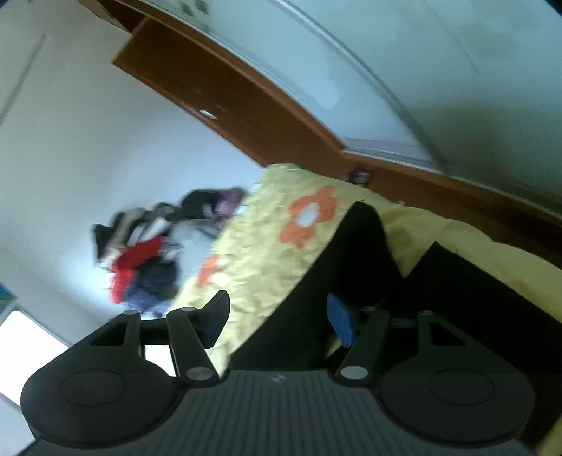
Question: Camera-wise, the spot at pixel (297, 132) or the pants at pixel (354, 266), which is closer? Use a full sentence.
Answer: For the spot at pixel (297, 132) versus the pants at pixel (354, 266), closer to the camera is the pants at pixel (354, 266).

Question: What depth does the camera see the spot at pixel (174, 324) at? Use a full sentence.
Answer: Seen from the camera, the spot at pixel (174, 324) lies at a depth of 0.08 m.

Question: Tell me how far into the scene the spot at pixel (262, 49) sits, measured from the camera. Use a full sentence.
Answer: Seen from the camera, the spot at pixel (262, 49) lies at a depth of 0.81 m.

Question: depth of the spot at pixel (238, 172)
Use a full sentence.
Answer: The scene depth at the spot at pixel (238, 172) is 2.39 m.

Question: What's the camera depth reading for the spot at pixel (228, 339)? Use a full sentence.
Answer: The camera sees the spot at pixel (228, 339) at a depth of 0.31 m.

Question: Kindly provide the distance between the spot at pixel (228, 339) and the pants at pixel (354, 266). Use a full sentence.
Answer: The pants at pixel (354, 266) lie at a distance from the spot at pixel (228, 339) of about 0.21 m.

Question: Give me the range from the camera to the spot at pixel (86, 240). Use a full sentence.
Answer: Measured from the camera, the spot at pixel (86, 240) is 2.20 m away.

